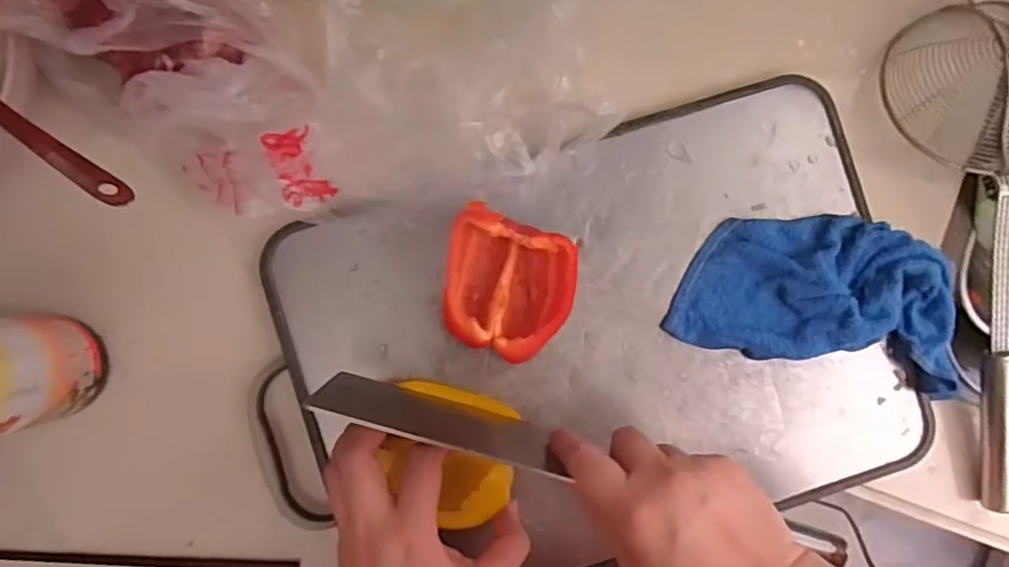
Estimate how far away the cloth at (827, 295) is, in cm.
41.8
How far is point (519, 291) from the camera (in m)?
0.375
